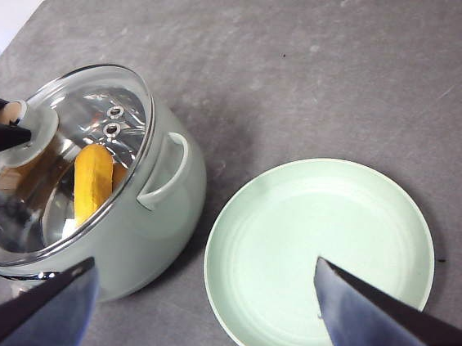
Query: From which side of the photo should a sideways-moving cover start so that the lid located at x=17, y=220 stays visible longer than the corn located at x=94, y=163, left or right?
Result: right
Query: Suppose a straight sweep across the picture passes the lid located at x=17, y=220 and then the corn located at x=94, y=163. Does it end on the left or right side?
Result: right
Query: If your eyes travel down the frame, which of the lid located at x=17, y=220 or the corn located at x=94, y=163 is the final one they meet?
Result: the lid
